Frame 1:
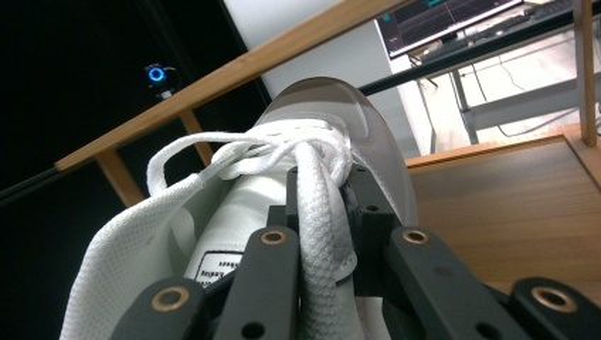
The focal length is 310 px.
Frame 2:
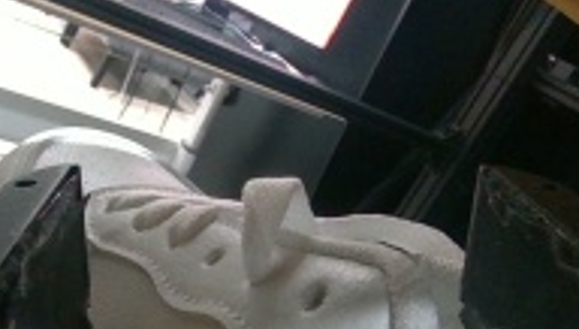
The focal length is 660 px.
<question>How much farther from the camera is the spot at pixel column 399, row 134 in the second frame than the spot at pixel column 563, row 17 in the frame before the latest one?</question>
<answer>58.4 cm</answer>
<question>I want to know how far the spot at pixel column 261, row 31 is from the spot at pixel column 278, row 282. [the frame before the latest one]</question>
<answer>181.5 cm</answer>
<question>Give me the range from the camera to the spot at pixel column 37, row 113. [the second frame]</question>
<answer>172.7 cm</answer>
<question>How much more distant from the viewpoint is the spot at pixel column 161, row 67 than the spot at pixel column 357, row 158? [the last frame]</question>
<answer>42.0 cm</answer>
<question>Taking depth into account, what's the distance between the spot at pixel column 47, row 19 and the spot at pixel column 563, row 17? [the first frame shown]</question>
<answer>175.4 cm</answer>
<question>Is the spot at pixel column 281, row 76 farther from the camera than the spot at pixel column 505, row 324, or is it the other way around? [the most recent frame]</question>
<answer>the spot at pixel column 281, row 76</answer>
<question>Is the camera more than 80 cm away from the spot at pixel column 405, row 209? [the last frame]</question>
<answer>yes</answer>
